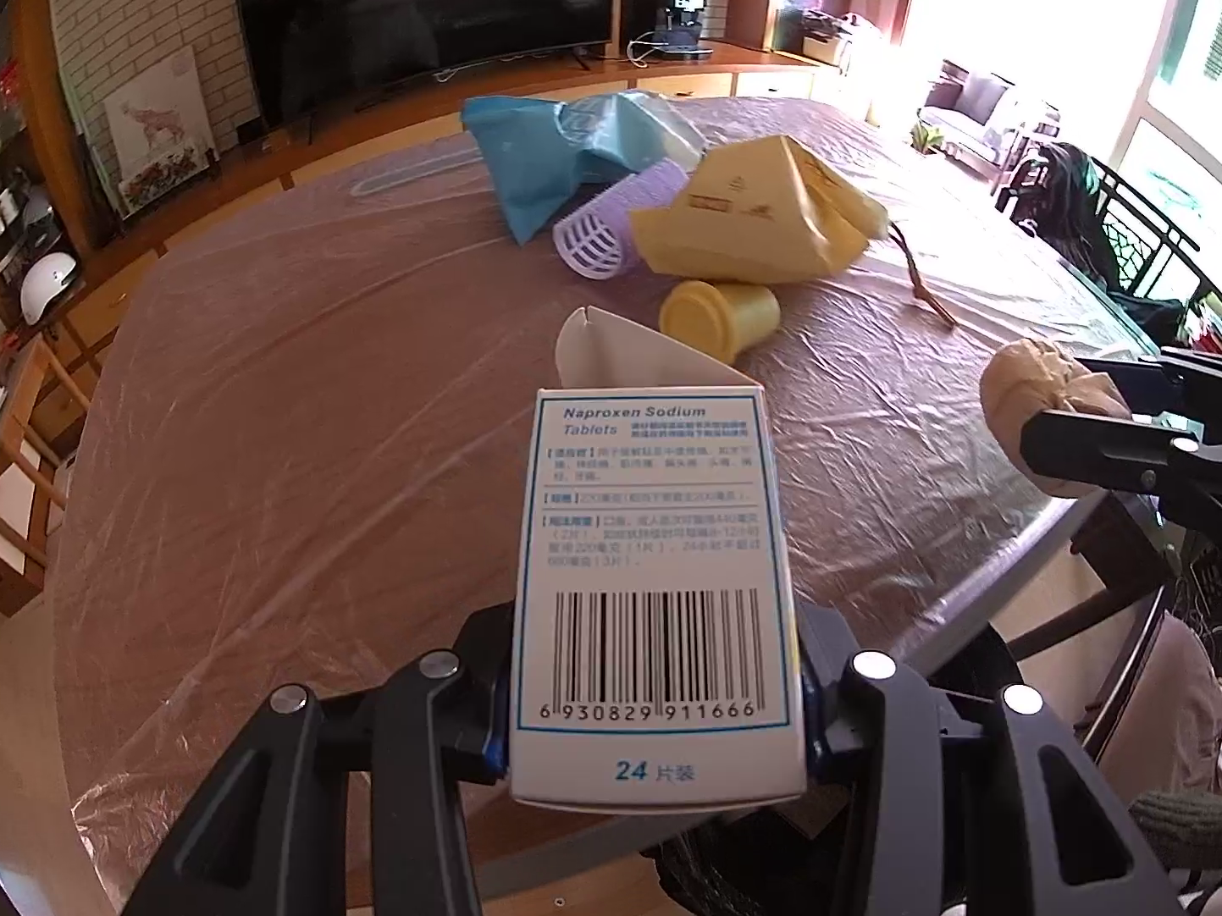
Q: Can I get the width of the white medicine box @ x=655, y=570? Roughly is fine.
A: I'd put it at 4 cm.
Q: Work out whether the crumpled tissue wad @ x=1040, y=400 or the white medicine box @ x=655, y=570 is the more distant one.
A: The crumpled tissue wad is further away.
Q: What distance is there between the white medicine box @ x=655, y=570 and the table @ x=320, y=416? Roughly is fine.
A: roughly 17 cm
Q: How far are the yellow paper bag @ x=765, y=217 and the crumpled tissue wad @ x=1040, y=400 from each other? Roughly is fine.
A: Close to 11 cm.
